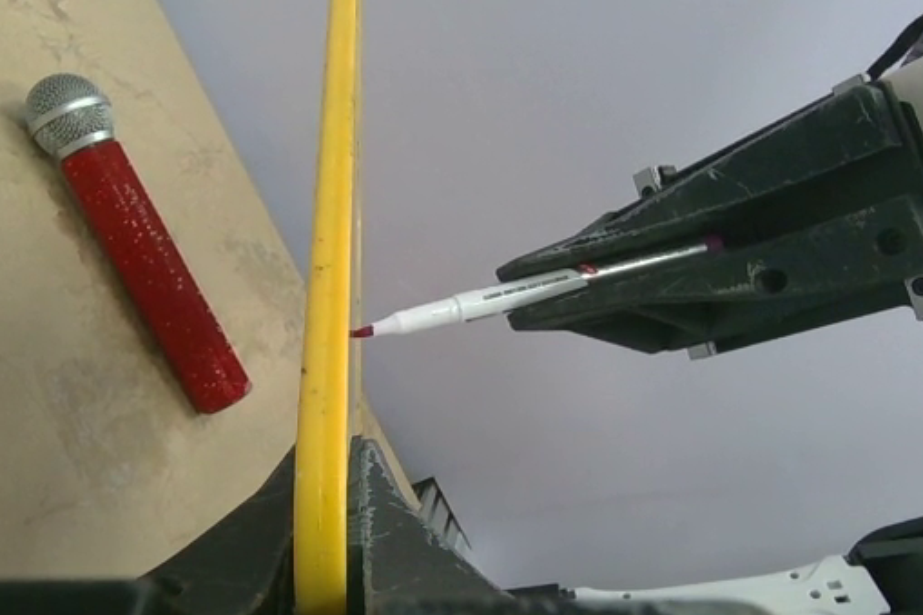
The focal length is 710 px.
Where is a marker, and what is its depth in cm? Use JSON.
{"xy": [465, 307], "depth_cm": 23.5}
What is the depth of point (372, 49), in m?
0.690
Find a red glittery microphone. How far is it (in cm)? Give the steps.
Location: (69, 111)
Edges: (46, 79), (238, 400)
Size in pixels = √((238 − 46)² + (400 − 79)²) = 374 px
Actual size ≈ 22.7 cm
Depth = focal length × actual size / size in pixels = 710 × 22.7 / 374 = 43.1 cm
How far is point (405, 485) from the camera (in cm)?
76.6
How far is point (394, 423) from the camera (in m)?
0.798
